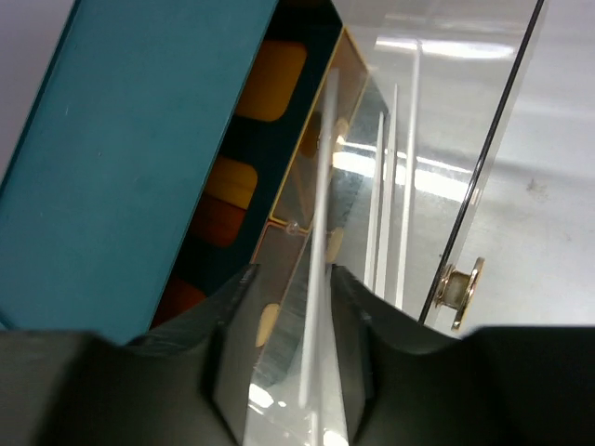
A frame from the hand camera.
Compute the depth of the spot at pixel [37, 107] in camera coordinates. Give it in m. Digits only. 0.323
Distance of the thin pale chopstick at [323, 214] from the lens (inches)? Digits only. 14.1
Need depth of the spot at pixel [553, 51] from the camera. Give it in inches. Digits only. 13.9
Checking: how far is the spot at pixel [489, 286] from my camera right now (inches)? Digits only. 13.4
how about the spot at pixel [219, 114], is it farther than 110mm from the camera yes
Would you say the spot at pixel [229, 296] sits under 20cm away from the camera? yes
